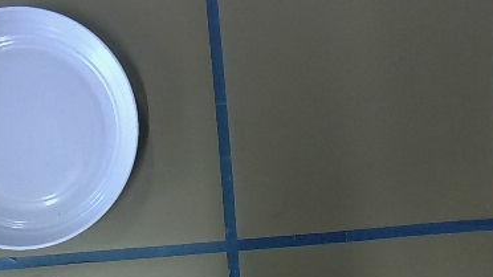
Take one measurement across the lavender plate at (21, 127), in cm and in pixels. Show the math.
Physical size ≈ 19.9 cm
Edges: (19, 7), (19, 249)
Size in pixels = 249 − 7 = 242 px
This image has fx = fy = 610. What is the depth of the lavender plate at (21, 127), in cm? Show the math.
Distance = focal length × physical size ÷ size in pixels = 610 × 19.9 ÷ 242 = 50.2 cm
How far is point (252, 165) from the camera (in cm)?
52.2
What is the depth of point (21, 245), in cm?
50.6
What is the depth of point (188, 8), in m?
0.519
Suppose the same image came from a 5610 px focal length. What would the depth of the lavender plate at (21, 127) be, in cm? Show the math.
Distance = focal length × physical size ÷ size in pixels = 5610 × 19.9 ÷ 242 = 461.3 cm
